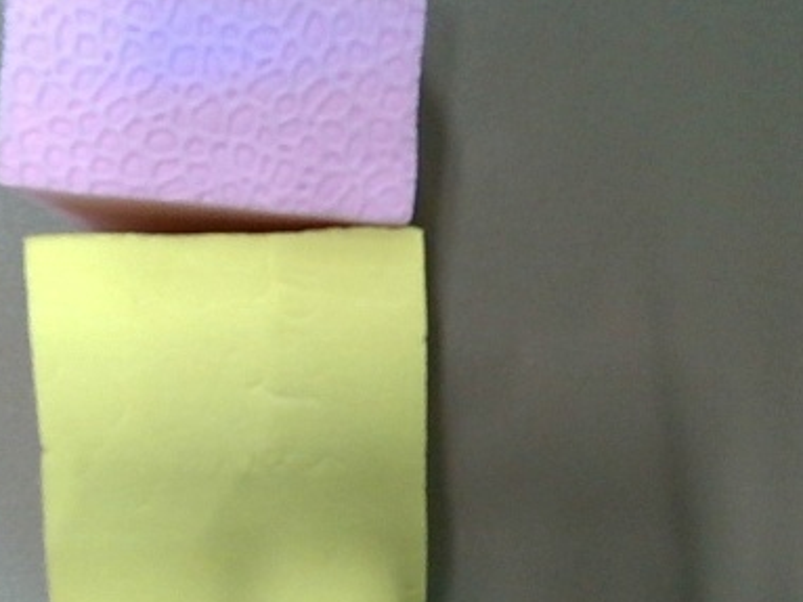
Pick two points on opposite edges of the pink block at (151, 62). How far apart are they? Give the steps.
Actual size ≈ 5.7 cm
Edge pixels: (3, 62), (418, 62)
Apparent size = 418 - 3 = 415 px
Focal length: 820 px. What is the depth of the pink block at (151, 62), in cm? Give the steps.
Depth = focal length * actual size / apparent size = 820 * 5.7 / 415 = 11.3 cm
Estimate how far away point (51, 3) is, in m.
0.109
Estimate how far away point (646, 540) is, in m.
0.192
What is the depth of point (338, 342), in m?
0.121
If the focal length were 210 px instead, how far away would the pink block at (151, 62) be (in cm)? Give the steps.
Depth = focal length * actual size / apparent size = 210 * 5.7 / 415 = 2.9 cm
